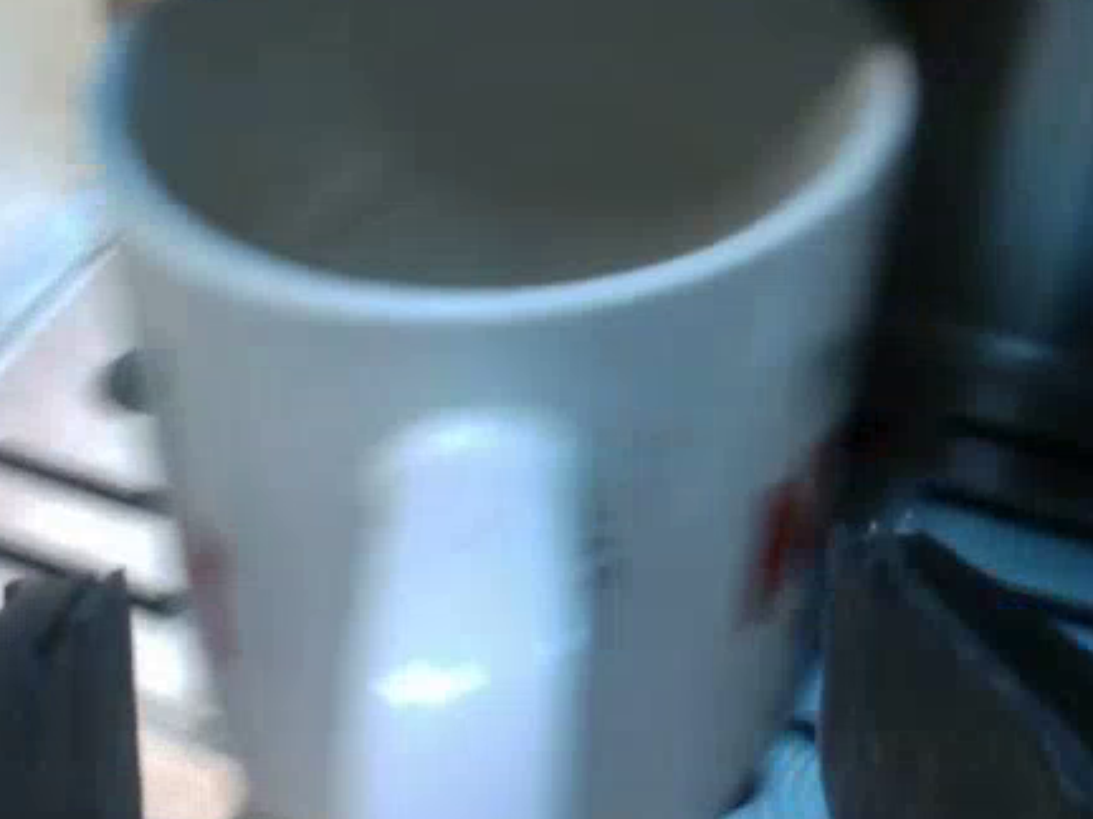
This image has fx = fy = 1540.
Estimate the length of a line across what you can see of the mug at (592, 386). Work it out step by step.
Real size ≈ 7.1 cm
Edges: (142, 386), (838, 386)
Apparent size = 838 − 142 = 696 px
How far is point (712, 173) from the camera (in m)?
0.183
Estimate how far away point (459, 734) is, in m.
0.115
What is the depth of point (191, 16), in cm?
17.3
